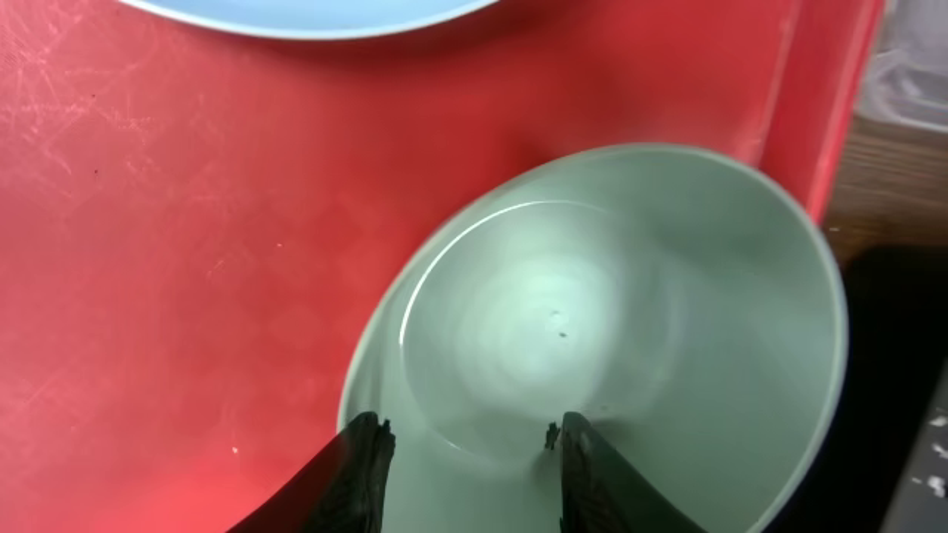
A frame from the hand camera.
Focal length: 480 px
> If the pale green bowl @ (x=622, y=296) were pushed a little toward the left edge of the frame, would it get farther from the centre?
A) no B) yes
A
> The scuffed red tray @ (x=179, y=222) should sit in the middle of the final image. Trimming is not allowed, only adding canvas: which side, left or right?
A) right B) left
B
> To spot the pale green bowl @ (x=622, y=296) near the end of an edge-to-edge sweep of the photo, should the sweep begin at the right or left edge?
A) right B) left
B
> Which side should I shove the scuffed red tray @ (x=179, y=222) from, right or left, so it slides out of the frame across the more distant side edge?
A) left B) right
A
